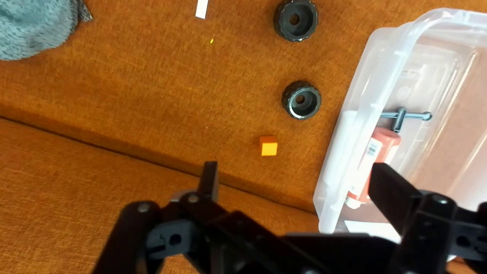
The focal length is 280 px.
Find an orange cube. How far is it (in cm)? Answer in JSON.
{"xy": [269, 148], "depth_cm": 48.0}
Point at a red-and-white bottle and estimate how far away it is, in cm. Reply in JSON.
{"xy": [384, 140], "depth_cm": 47.0}
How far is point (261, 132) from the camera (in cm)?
49.2
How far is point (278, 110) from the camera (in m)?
0.478
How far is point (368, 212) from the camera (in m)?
0.539
